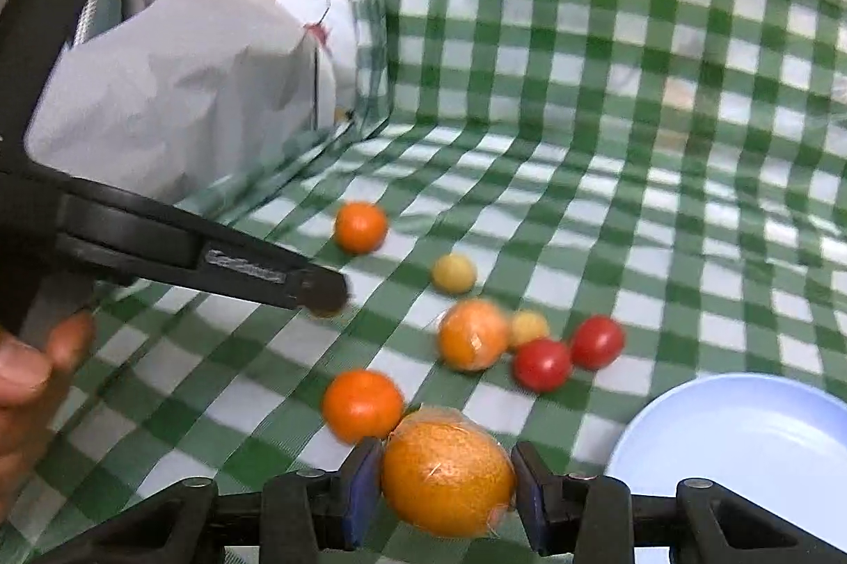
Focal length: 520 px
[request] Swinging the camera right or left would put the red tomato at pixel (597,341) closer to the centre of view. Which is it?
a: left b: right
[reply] b
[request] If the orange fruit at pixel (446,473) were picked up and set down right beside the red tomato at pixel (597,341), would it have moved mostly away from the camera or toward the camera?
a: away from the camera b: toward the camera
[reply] a
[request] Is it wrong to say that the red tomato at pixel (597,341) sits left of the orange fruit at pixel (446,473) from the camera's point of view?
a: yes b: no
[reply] a
